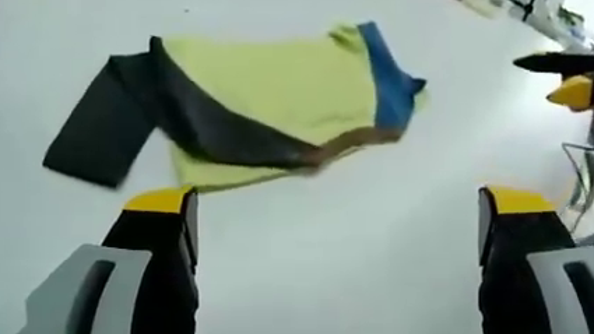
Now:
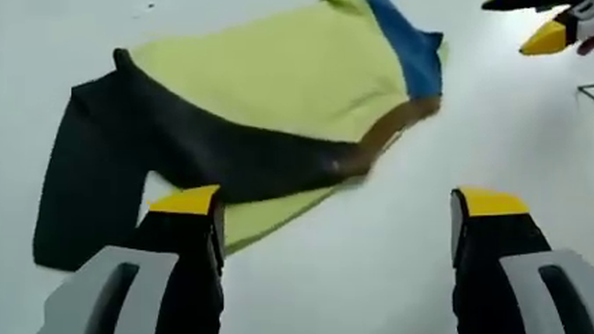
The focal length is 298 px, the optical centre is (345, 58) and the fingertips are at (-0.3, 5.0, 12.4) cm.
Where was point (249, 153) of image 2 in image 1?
[235, 132]
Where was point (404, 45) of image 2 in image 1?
[386, 84]
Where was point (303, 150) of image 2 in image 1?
[276, 140]
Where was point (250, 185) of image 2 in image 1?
[229, 152]
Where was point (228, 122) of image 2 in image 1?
[226, 109]
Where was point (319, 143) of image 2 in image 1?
[289, 139]
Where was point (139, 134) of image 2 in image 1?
[155, 100]
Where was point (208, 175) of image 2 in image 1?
[200, 139]
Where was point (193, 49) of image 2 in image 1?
[214, 52]
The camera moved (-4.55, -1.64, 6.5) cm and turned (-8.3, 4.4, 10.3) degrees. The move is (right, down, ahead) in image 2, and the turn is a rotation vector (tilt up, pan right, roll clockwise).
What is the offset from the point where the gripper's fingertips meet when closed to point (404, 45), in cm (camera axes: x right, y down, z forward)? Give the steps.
Same point in image 1: (386, 84)
Lens distortion: small
Corrected for the turn = (386, 84) rotated by (8.3, -4.4, -10.3) degrees = (363, 35)
Parallax in x = 363 - 404 = -41 px
Pixels from centre = 363 - 345 = 18 px
Depth = (focal length * move right - pixels from centre * move ahead) / parallax = (298 * (-4.55) - 18 * 6.5) / (-41) = (-1355.9 - 117) / (-41) = -1472.9 / (-41) = 35.9 cm
Right of the camera: about 7.3 cm
Down from the camera: about -1.6 cm
From the fingertips = (right, down, depth) - fingertips = (7.3, -1.6, 35.9) - (-0.3, 5.0, 12.4) = (7.6, -6.6, 23.5) cm
Between the fingers? no
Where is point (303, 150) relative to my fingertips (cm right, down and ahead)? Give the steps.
Same point in image 1: (276, 140)
Lens distortion: small
Corrected for the turn = (276, 140) rotated by (8.3, -4.4, -10.3) degrees = (266, 109)
Parallax in y = 109 - 150 = -41 px
Pixels from centre = 109 - 58 = 51 px
Depth = (focal length * move down - pixels from centre * move ahead) / parallax = (298 * (-1.64) - 51 * 6.5) / (-41) = (-488.72 - 331.5) / (-41) = -820.22 / (-41) = 20.0 cm
Right of the camera: about -2.9 cm
Down from the camera: about 6.4 cm
From the fingertips = (right, down, depth) - fingertips = (-2.9, 6.4, 20.0) - (-0.3, 5.0, 12.4) = (-2.6, 1.4, 7.6) cm
Between the fingers? no
